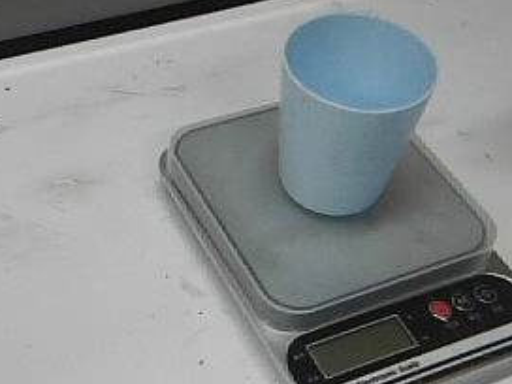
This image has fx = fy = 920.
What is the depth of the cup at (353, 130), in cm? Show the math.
Actual span ≈ 10.0 cm
Edge pixels: (346, 214), (364, 16)
Span in the image = √((364 - 346)² + (214 - 16)²) = 199 px
Distance = focal length · actual span / span in the image = 920 · 10.0 / 199 = 46.2 cm
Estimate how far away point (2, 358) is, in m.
0.461
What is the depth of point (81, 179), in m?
0.546
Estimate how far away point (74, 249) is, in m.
0.511
